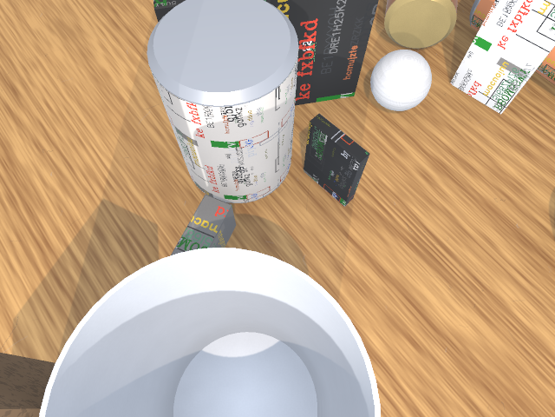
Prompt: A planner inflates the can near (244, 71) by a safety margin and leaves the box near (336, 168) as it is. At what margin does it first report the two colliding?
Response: 0.9 cm

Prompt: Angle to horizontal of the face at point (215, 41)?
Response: 0°

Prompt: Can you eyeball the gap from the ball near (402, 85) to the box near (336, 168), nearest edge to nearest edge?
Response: 6.6 cm

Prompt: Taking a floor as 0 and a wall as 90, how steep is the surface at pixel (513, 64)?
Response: 90°

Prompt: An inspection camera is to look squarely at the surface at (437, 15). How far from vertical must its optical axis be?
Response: 90°

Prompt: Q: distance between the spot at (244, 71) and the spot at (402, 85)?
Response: 13.9 cm

